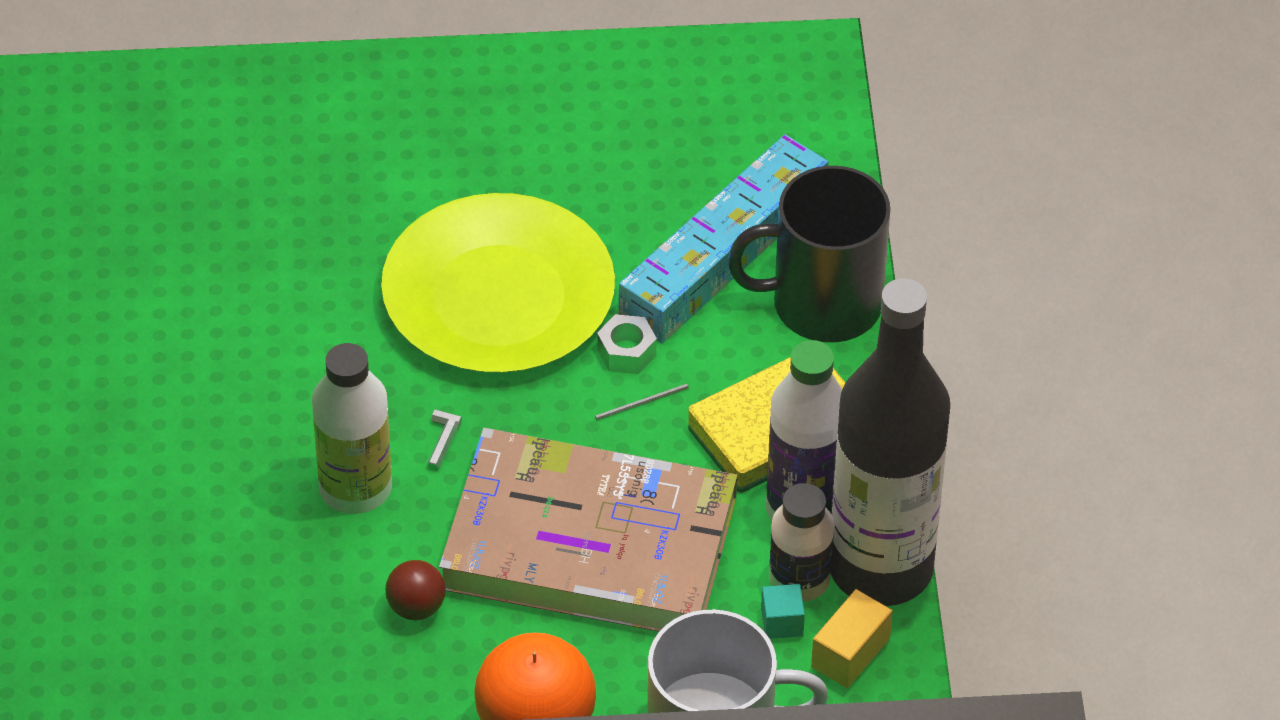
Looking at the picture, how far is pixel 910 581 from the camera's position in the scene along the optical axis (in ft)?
10.169

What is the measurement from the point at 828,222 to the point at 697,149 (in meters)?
0.156

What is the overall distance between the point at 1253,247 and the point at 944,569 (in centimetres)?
51.2

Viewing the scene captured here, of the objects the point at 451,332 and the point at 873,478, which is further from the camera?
the point at 451,332

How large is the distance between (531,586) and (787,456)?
20.4 centimetres

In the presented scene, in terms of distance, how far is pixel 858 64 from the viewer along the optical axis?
3.446 m

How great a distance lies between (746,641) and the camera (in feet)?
9.935

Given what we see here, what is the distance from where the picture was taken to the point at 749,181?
10.878 feet

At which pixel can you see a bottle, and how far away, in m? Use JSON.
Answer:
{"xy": [351, 433], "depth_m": 3.089}

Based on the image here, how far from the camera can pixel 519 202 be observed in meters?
3.327

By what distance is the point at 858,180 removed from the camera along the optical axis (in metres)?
3.236

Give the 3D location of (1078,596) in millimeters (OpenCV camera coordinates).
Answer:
(407, 220, 4050)

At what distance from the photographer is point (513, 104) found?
11.207 feet

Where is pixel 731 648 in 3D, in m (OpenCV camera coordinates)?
(0.064, 0.201, 3.044)

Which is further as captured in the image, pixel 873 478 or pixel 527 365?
pixel 527 365

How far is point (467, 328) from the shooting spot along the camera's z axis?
3268mm

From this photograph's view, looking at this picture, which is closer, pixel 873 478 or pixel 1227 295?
pixel 873 478

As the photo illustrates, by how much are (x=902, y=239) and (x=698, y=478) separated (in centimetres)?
120.9
